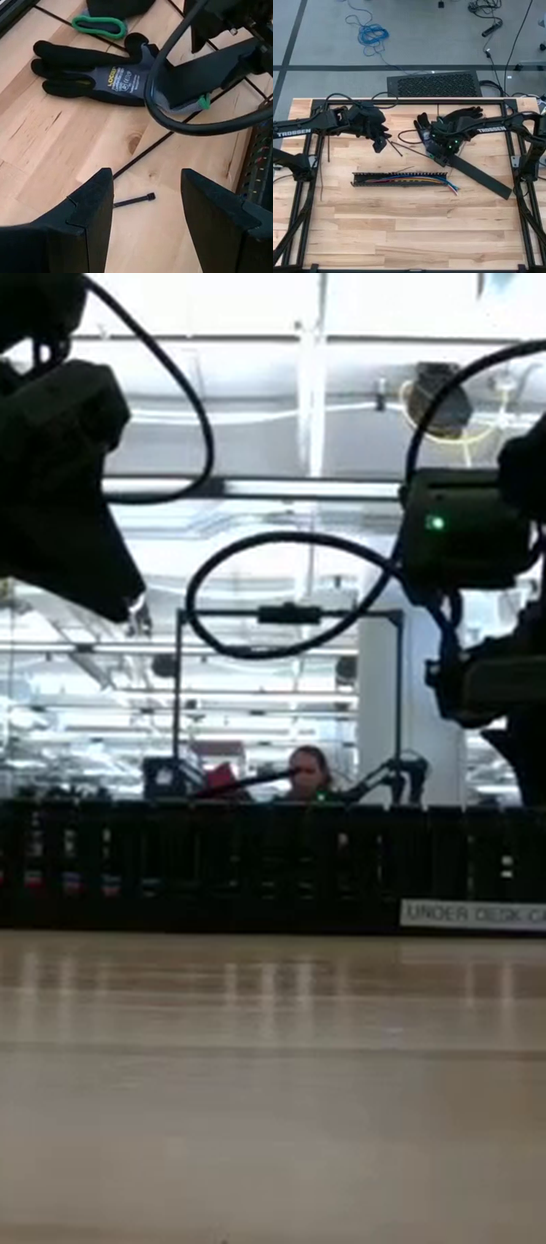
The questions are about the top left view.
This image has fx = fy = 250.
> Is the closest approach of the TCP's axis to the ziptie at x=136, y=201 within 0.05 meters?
no
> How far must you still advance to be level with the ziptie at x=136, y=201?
134 millimeters
